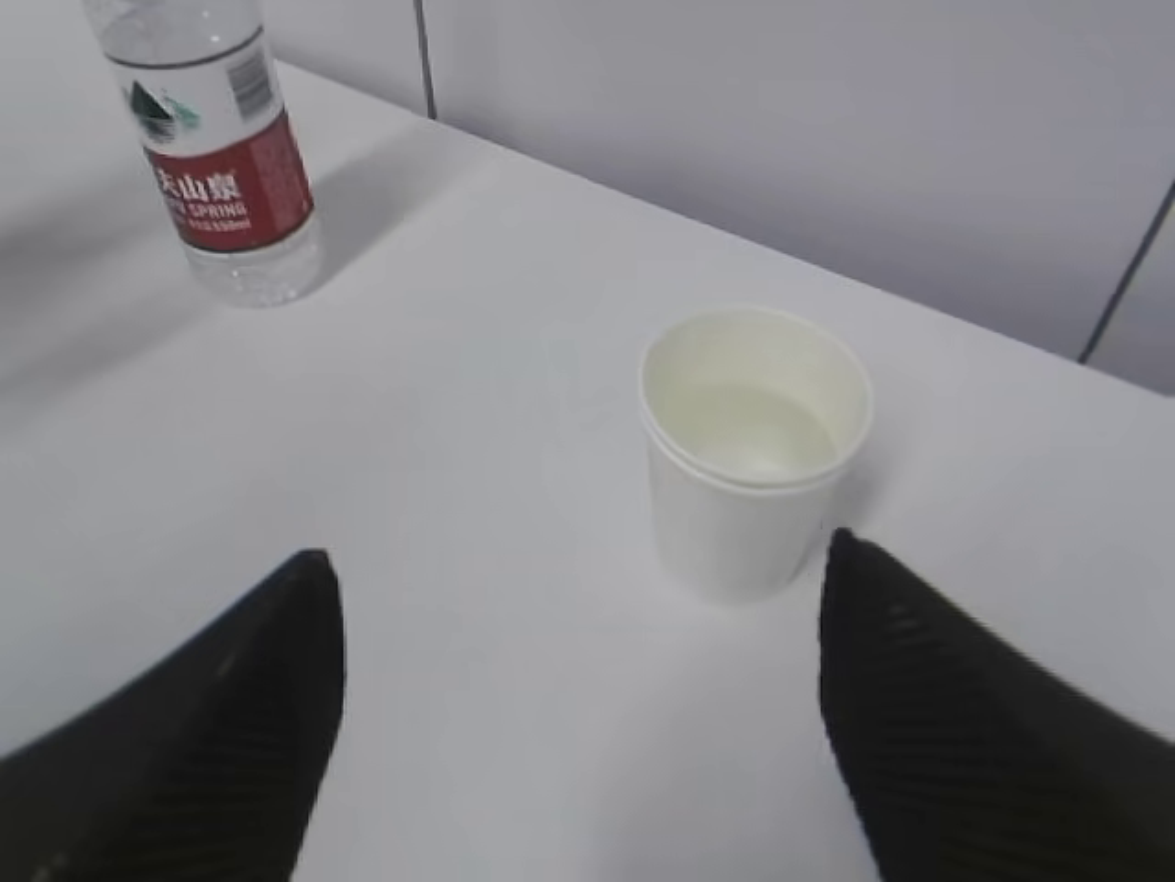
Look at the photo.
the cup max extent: 4.0 inches
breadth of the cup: 2.5 inches
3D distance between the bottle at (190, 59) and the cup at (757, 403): 10.2 inches
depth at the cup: 12.8 inches
